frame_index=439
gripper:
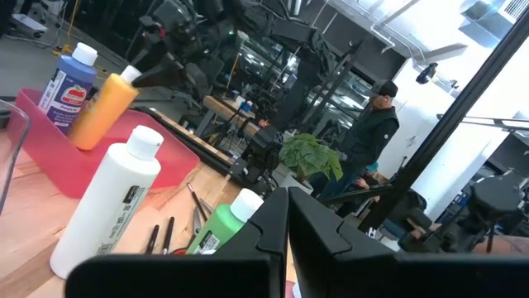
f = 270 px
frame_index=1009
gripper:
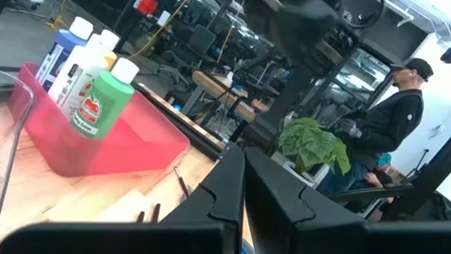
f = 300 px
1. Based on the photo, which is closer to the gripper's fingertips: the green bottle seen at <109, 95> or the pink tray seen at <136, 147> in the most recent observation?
The green bottle
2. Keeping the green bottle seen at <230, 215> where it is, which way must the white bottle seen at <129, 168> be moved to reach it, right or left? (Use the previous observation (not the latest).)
Right
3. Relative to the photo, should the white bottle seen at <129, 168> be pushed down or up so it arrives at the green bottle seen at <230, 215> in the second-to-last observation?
Down
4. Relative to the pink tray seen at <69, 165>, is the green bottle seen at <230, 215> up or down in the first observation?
Down
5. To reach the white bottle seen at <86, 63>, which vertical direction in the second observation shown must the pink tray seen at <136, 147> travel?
Up
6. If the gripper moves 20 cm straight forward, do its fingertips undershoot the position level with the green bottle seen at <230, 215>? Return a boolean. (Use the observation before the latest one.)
False
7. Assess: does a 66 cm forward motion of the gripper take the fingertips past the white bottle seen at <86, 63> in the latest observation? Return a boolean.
True
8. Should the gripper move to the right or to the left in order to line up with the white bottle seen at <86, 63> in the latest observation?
Left
